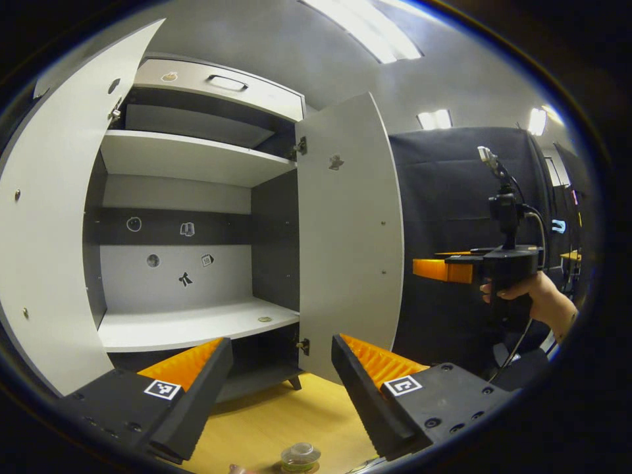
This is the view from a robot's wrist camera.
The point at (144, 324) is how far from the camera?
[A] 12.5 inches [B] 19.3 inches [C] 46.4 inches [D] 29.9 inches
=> A
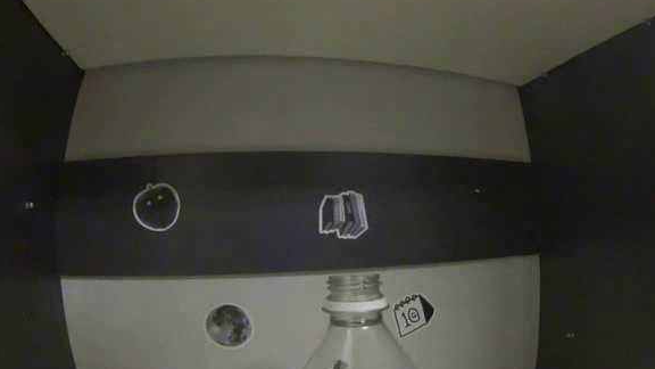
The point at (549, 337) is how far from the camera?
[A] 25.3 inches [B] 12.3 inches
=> B
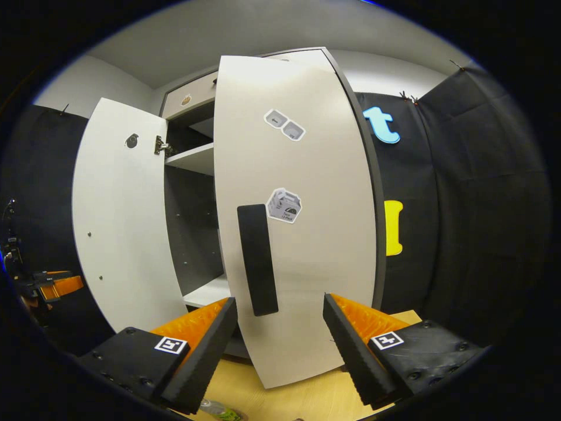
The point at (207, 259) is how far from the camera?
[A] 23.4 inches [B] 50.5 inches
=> A
